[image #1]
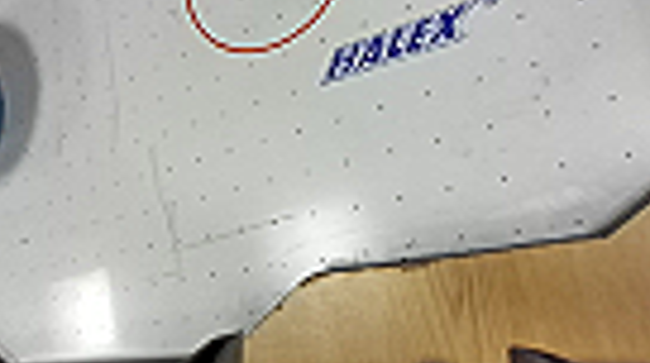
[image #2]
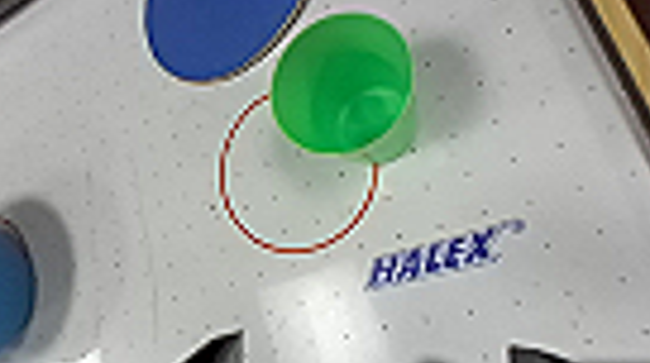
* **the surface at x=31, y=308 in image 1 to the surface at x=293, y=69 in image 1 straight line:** 10.5 inches
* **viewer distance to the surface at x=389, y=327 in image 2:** 9.6 inches
